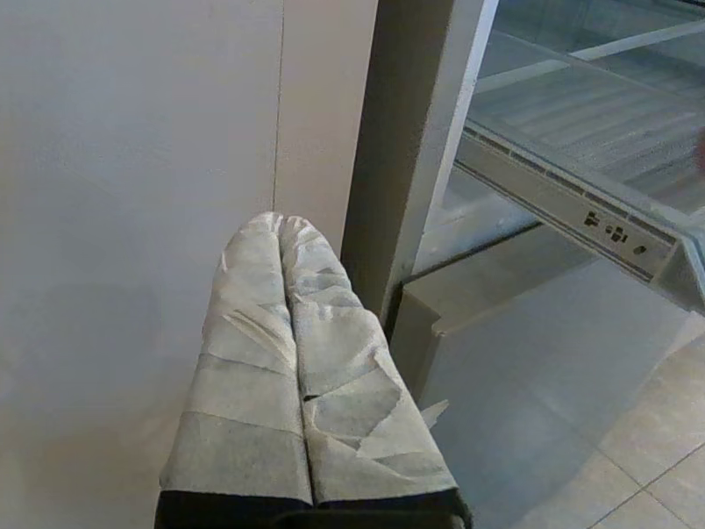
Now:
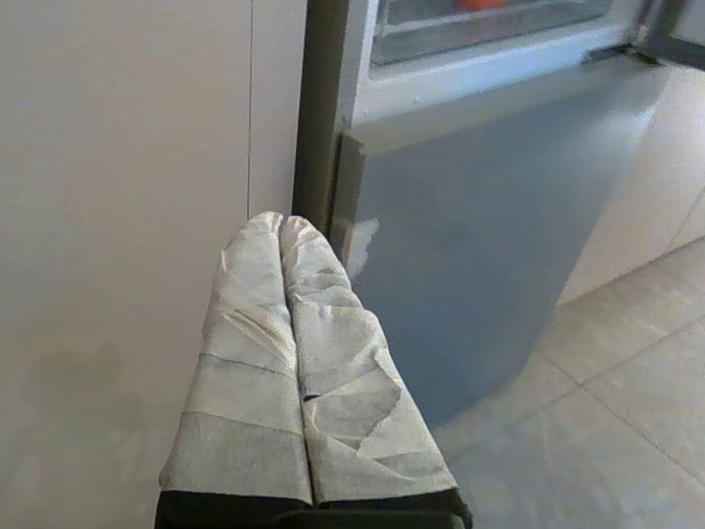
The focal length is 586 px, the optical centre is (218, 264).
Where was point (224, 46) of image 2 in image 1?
[241, 202]
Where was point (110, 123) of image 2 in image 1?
[56, 344]
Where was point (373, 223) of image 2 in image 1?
[443, 398]
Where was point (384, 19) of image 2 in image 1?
[466, 125]
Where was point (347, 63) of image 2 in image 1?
[417, 195]
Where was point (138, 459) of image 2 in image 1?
out of view
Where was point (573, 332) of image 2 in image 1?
[626, 415]
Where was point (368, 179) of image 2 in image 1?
[444, 355]
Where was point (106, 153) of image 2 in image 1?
[51, 384]
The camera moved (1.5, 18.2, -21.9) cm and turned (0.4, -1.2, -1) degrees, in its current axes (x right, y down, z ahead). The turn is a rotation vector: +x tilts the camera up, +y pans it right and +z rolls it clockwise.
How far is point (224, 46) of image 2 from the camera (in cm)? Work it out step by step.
Match in image 1: (241, 202)
Lens distortion: small
Corrected for the turn = (241, 202) rotated by (-0.4, 1.2, 1) degrees = (254, 207)
Parallax in y = 207 - 46 = 161 px
Pixels from centre = 207 - 264 = -57 px
Depth = (focal length * move down - pixels from centre * move ahead) / parallax = (586 * 18.2 - (-57) * (-21.9)) / 161 = (10665.2 - 1248.3) / 161 = 9416.9 / 161 = 58.5 cm
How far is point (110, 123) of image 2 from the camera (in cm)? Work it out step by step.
Match in image 1: (56, 344)
Lens distortion: small
Corrected for the turn = (56, 344) rotated by (-0.4, 1.2, 1) degrees = (68, 345)
Parallax in y = 345 - 123 = 222 px
Pixels from centre = 345 - 264 = 81 px
Depth = (focal length * move down - pixels from centre * move ahead) / parallax = (586 * 18.2 - 81 * (-21.9)) / 222 = (10665.2 - (-1773.9)) / 222 = 12439.1 / 222 = 56.0 cm
